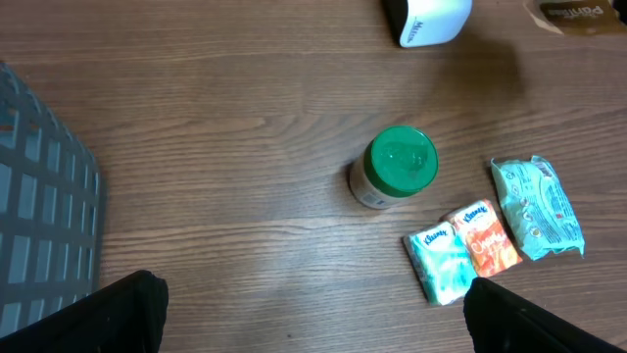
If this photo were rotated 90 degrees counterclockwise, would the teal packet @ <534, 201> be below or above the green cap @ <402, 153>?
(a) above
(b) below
(a) above
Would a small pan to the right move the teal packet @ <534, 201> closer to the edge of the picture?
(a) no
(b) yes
(a) no
